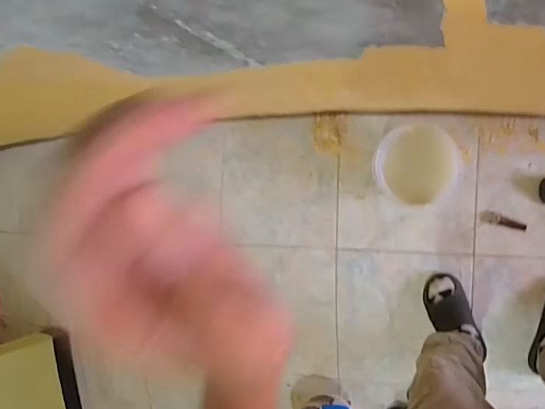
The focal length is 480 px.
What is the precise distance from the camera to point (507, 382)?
1.218m

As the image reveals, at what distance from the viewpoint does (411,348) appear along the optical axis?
1318mm

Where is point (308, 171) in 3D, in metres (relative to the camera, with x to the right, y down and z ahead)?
(0.109, -0.098, 1.454)

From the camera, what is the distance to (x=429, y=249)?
1293 mm

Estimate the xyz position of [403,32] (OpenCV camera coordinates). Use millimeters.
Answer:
(165, -241, 628)

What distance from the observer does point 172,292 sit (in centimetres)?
169.5

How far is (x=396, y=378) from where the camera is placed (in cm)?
135.5

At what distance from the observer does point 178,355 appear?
170.0 cm

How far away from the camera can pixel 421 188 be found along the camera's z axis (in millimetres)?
1153

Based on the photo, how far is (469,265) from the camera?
4.091ft

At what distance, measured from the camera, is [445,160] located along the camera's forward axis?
1.128m
